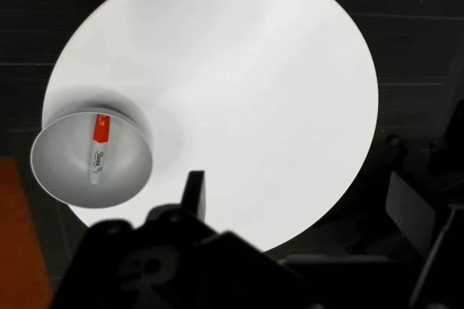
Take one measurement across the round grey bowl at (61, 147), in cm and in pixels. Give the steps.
True span ~ 16.0 cm
Edge pixels: (78, 111), (104, 207)
Span in pixels = sqrt((104 - 78)**2 + (207 - 111)**2) = 99 px
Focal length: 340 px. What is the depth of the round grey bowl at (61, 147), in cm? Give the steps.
Depth = focal length * true span / span in pixels = 340 * 16.0 / 99 = 54.9 cm
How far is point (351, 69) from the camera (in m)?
0.595
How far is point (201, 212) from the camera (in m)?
0.138
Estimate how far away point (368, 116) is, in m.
0.653
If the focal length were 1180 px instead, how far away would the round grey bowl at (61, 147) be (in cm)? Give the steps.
Depth = focal length * true span / span in pixels = 1180 * 16.0 / 99 = 190.7 cm
